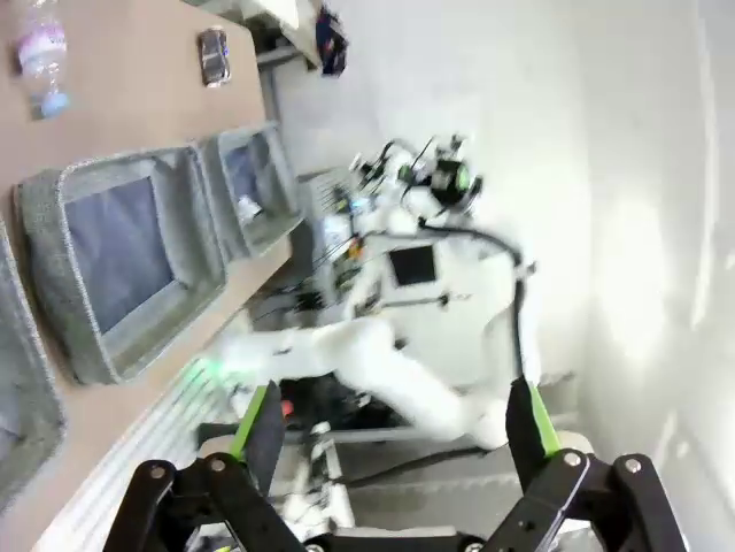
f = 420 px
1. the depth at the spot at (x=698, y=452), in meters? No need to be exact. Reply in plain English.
1.8 metres from the camera.
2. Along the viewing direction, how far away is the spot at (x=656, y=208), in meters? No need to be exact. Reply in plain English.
It's roughly 2.2 metres from the lens.
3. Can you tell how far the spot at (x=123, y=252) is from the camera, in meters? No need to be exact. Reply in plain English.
Maybe 0.5 metres.
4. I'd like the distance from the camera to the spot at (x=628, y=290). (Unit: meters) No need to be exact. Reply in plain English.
It's 2.8 metres away.
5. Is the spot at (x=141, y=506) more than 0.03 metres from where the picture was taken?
Yes.
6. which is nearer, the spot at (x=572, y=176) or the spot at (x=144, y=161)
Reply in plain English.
The spot at (x=144, y=161).
